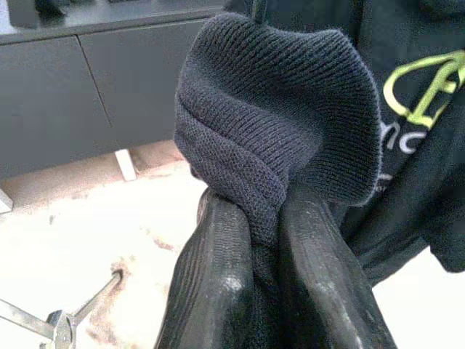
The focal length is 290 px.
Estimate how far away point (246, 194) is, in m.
0.070
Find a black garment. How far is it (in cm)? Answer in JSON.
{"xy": [415, 210], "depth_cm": 29.8}
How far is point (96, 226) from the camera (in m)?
0.807
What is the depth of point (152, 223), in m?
0.818
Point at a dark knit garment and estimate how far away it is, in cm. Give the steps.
Pixel: (277, 105)
Edges: (217, 192), (379, 136)
Span in the image = √((379 − 217)² + (192 − 136)²) = 171 px
True span ≈ 4.8 cm
Distance = focal length × true span / span in the image = 290 × 4.8 / 171 = 8.1 cm
